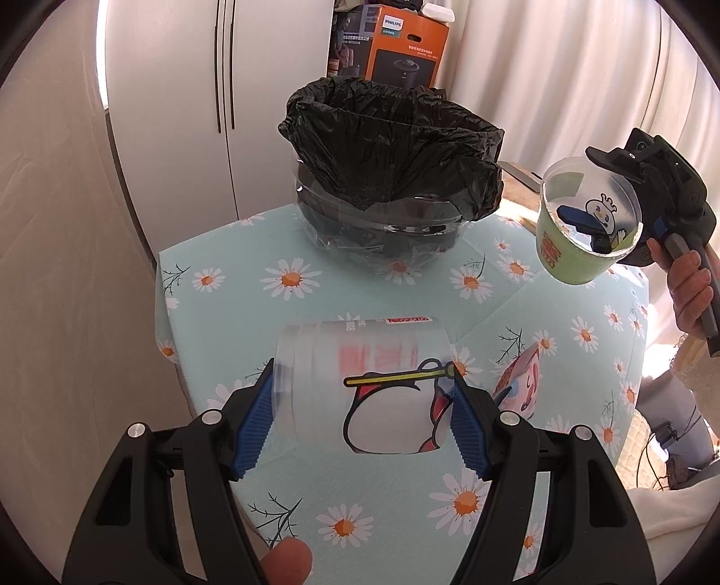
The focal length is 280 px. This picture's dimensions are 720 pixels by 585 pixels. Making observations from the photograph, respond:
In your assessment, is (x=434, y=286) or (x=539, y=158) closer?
(x=434, y=286)

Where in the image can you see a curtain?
[563, 68]

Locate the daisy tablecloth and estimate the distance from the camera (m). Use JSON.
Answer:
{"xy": [405, 477], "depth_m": 0.186}

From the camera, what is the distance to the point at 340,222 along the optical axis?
0.268m

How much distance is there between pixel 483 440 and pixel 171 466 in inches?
3.74

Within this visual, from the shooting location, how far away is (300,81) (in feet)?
3.197

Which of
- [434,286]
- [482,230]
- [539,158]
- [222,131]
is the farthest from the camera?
[222,131]

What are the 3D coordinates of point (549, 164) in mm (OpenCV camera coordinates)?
(762, -515, 831)

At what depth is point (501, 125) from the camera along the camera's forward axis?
0.909 m

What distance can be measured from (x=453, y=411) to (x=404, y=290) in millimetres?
231

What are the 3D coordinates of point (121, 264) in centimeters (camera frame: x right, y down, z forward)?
(-67.4, -7.9, 56.9)

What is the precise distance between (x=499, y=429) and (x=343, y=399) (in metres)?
0.054

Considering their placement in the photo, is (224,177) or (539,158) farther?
(224,177)

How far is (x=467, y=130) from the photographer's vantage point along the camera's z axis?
0.181m

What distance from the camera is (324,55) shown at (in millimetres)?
922

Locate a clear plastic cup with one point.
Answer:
[360, 387]

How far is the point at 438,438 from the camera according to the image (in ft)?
0.326

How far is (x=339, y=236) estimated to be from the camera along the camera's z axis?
28.8cm

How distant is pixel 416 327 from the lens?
4.19 inches

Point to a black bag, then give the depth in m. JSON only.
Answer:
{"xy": [392, 153], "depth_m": 0.199}

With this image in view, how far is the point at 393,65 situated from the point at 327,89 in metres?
0.949
